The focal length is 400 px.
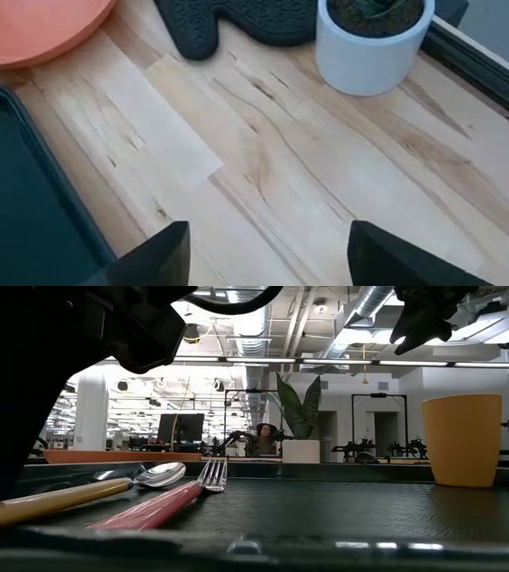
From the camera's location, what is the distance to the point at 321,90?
411 mm

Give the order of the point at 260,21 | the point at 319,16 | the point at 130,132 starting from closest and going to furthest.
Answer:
1. the point at 319,16
2. the point at 130,132
3. the point at 260,21

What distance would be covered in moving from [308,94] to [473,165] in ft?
0.532

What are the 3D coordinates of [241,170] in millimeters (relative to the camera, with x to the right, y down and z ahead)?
(-13, 26, 376)

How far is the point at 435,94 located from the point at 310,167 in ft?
0.468

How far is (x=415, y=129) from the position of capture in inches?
15.09

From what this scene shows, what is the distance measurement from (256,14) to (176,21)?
0.296ft

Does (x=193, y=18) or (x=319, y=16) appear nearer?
(x=319, y=16)

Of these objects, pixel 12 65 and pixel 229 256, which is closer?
pixel 229 256

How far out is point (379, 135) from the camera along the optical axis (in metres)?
0.383

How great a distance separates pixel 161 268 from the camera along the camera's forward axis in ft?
0.248

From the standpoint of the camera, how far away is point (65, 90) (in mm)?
436

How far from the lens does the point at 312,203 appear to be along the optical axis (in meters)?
0.357

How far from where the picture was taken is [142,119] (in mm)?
411

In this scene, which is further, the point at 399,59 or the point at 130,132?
the point at 130,132

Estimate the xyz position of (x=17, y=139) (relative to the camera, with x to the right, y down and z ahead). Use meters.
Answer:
(-0.250, -0.004, 0.409)

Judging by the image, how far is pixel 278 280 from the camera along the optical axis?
1.073ft

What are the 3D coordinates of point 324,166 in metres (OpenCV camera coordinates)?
(0.063, 0.022, 0.373)

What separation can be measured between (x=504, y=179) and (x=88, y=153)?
38.5 centimetres

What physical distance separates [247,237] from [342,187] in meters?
0.096

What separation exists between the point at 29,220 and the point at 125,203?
9.5cm

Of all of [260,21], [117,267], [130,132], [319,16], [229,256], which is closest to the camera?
[117,267]

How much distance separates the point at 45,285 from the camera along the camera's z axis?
0.335 metres
